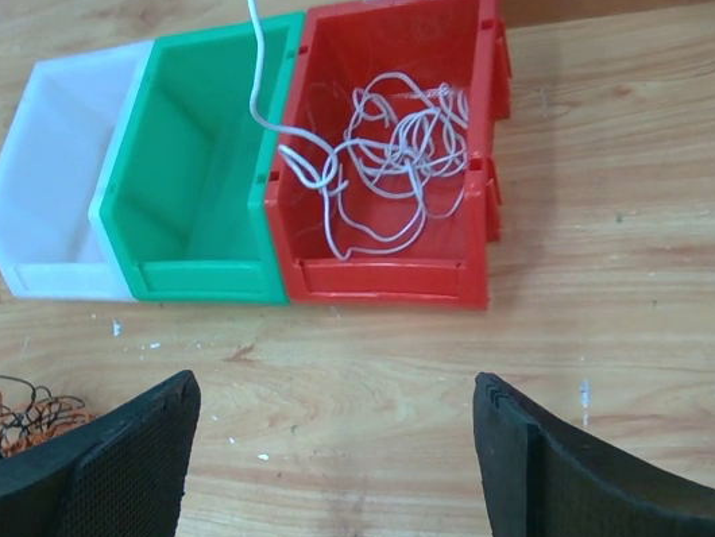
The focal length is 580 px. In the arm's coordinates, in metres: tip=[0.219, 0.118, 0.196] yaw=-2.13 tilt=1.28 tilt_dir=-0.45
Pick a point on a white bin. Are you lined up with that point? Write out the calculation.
White bin: at (42, 236)
Where the gripper would land if lowered vertically: (472, 475)
Gap right in the picture ~ -0.319 m
Gap up in the picture ~ 0.191 m
Picture right, in the arm's axes = (cos(yaw), sin(yaw)) = (cos(-2.13), sin(-2.13)) = (-0.531, -0.848)
Picture up, in the arm's axes = (-sin(yaw), cos(yaw)) = (0.848, -0.531)
Move = gap right * picture right + gap up * picture up = -0.319 * (-0.531, -0.848) + 0.191 * (0.848, -0.531) = (0.331, 0.169) m
Target = tip + move = (0.219, 0.118) + (0.331, 0.169) = (0.550, 0.287) m
Length of the move = sqrt(0.331**2 + 0.169**2) = 0.372 m
Lined up (within 0.02 m)? 0.372 >= 0.02, so no
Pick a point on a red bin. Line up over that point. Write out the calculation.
Red bin: at (431, 37)
Where the gripper would land if lowered vertically: (472, 475)
Gap right in the picture ~ 0.004 m
Gap up in the picture ~ 0.256 m
Picture right, in the arm's axes = (cos(yaw), sin(yaw)) = (cos(-2.13), sin(-2.13)) = (-0.531, -0.848)
Picture up, in the arm's axes = (-sin(yaw), cos(yaw)) = (0.848, -0.531)
Move = gap right * picture right + gap up * picture up = 0.004 * (-0.531, -0.848) + 0.256 * (0.848, -0.531) = (0.215, -0.139) m
Target = tip + move = (0.219, 0.118) + (0.215, -0.139) = (0.434, -0.021) m
Length of the move = sqrt(0.215**2 + (-0.139)**2) = 0.256 m
Lined up to begin with (within 0.02 m)? 0.256 >= 0.02, so no
